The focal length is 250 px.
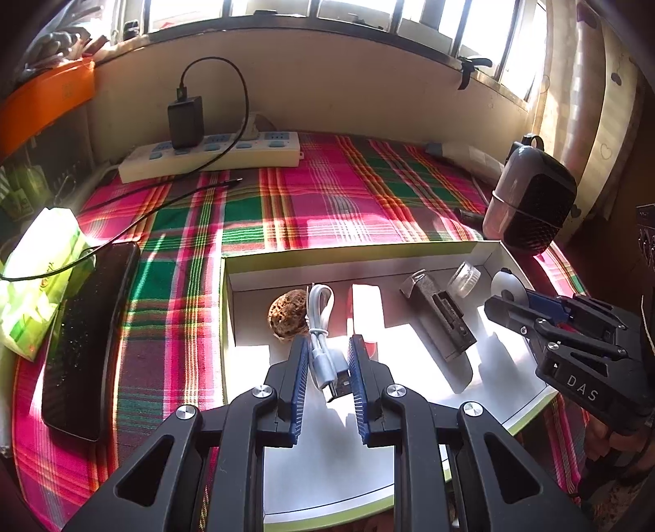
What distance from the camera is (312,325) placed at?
0.127 meters

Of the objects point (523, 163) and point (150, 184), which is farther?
point (150, 184)

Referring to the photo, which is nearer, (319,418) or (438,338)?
(319,418)

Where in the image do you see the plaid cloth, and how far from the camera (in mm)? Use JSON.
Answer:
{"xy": [319, 197], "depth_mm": 256}

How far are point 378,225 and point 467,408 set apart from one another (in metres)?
0.200

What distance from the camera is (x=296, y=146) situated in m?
0.286

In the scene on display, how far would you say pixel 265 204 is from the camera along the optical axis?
235 mm

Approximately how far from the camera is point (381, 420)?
6.9cm

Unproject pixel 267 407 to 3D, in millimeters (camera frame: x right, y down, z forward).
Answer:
(-19, 42, 72)

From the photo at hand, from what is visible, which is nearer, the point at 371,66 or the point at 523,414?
the point at 523,414

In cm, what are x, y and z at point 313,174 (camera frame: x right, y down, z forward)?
(-1.7, -12.7, 29.1)

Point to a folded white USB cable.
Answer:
(321, 340)

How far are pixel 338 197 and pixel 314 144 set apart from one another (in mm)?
161

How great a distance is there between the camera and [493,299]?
0.480 feet

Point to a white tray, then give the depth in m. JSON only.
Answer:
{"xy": [483, 254], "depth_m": 0.211}

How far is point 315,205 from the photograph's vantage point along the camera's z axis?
24.5cm

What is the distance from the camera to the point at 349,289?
16.5cm

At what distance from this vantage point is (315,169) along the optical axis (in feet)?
0.989

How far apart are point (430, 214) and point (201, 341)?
0.264 m

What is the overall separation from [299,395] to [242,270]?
96 millimetres
